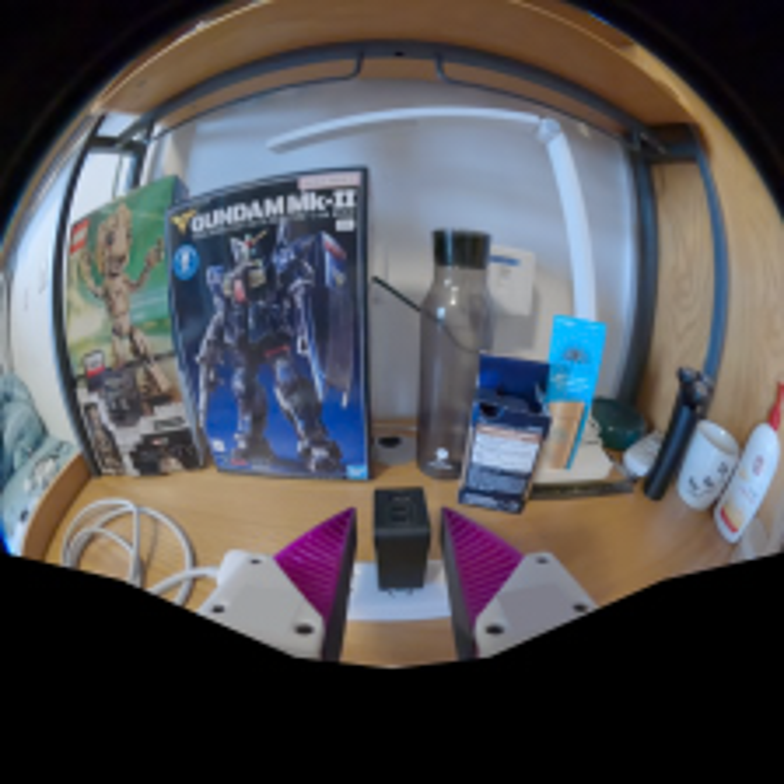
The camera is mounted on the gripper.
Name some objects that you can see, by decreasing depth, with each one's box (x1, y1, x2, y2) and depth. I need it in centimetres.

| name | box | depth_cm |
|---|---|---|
| white desk lamp | [266, 105, 595, 318] | 26.1 |
| gray water bottle | [416, 231, 494, 480] | 25.9 |
| light blue box | [546, 315, 606, 469] | 24.3 |
| dark blue box | [458, 354, 550, 514] | 23.5 |
| Gundam model kit box | [168, 168, 371, 480] | 22.3 |
| black power adapter | [374, 486, 430, 592] | 15.6 |

